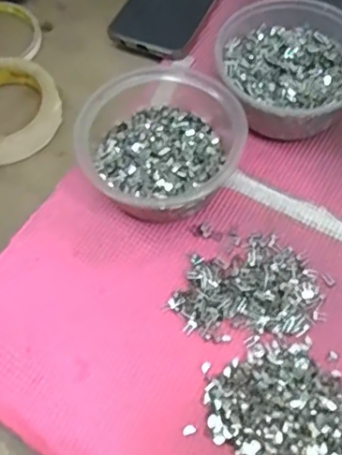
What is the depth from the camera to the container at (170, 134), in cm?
42.5
